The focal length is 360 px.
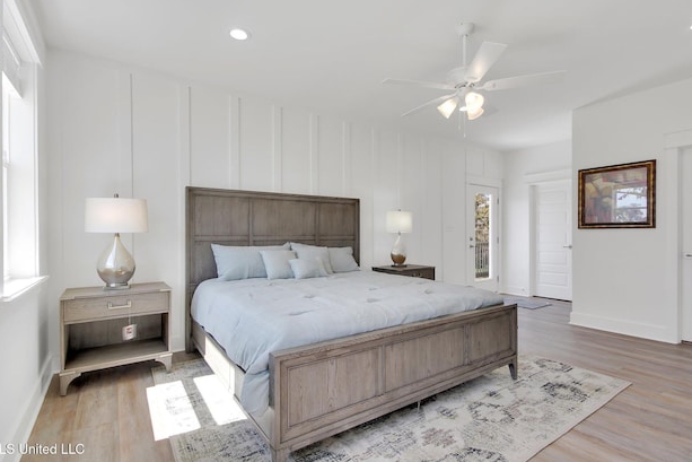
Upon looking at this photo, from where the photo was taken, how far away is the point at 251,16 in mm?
2576

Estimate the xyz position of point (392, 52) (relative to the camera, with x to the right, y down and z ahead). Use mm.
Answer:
(404, -1555, 3088)

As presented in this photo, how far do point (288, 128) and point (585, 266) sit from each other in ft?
13.7

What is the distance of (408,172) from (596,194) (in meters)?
2.46

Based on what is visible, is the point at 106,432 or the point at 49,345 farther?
the point at 49,345

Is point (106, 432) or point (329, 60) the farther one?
point (329, 60)

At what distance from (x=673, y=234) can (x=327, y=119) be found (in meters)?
4.17

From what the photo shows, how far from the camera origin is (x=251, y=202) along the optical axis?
396cm

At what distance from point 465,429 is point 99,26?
3855 millimetres

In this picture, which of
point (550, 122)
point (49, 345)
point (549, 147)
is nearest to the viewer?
point (49, 345)

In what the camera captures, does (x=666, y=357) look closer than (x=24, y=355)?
No

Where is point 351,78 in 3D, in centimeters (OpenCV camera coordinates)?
(6, -156, 363)

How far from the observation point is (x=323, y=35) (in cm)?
282

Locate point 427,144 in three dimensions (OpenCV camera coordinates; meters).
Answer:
(1.31, -1.40, 5.71)

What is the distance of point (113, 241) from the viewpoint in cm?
308

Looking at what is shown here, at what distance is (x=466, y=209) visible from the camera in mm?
6323

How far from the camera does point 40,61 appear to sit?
2667mm

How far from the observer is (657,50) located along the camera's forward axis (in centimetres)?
309

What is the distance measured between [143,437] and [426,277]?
3679mm

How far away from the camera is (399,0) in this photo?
2392 mm

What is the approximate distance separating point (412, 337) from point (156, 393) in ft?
6.36

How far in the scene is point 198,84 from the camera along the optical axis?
3.68 meters

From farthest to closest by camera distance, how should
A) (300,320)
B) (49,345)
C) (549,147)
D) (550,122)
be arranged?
(549,147) → (550,122) → (49,345) → (300,320)
